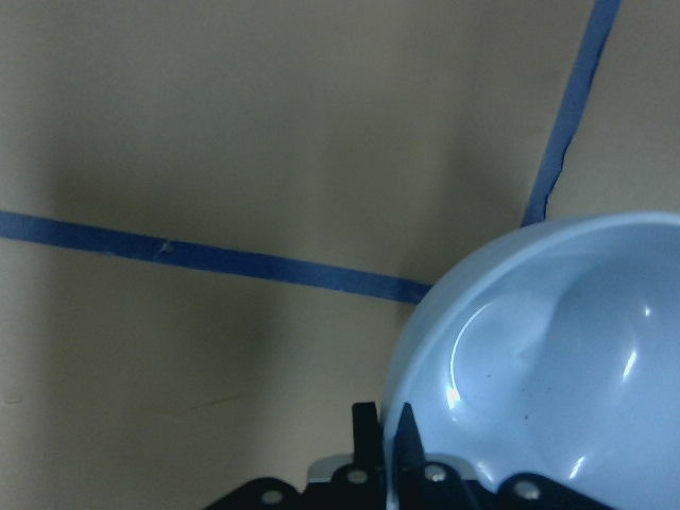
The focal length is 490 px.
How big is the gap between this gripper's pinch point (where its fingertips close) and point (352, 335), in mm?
53

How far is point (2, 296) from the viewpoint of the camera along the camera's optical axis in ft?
0.61

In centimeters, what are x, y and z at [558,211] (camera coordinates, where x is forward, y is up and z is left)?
(20.1, 1.8, -8.8)

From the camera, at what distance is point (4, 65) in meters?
0.16

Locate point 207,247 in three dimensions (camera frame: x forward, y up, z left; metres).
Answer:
(0.189, 0.004, 0.052)

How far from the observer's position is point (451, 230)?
19.8 cm

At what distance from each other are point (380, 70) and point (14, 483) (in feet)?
0.75

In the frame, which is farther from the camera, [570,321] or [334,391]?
[334,391]

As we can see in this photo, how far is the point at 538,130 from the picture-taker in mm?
190

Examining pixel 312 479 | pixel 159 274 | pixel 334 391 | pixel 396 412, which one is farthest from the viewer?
pixel 334 391

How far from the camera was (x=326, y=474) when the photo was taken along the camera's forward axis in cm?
11.8

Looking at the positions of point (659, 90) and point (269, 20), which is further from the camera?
point (659, 90)

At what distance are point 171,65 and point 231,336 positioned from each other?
10.4 cm

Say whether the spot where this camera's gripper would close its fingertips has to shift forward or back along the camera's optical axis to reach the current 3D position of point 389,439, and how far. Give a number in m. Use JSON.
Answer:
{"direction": "back", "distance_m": 0.025}

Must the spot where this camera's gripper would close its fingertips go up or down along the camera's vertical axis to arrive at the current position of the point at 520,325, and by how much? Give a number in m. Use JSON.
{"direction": "up", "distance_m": 0.032}

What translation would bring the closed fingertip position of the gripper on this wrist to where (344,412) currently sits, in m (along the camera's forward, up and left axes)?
(0.057, -0.011, 0.012)

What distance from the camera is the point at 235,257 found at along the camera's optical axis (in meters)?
0.19

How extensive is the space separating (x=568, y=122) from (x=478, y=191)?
0.04 m

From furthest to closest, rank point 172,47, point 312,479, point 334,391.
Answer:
point 334,391, point 172,47, point 312,479

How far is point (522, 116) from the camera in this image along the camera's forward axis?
188 millimetres

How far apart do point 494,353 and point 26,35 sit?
0.20 metres

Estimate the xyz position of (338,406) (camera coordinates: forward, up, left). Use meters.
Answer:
(0.216, -0.066, 0.002)

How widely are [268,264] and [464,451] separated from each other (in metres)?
0.10

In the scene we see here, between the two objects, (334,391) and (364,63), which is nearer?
(364,63)

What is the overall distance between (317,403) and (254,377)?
30 mm

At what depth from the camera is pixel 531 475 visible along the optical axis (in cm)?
10.8

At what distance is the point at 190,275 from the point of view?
0.19 metres
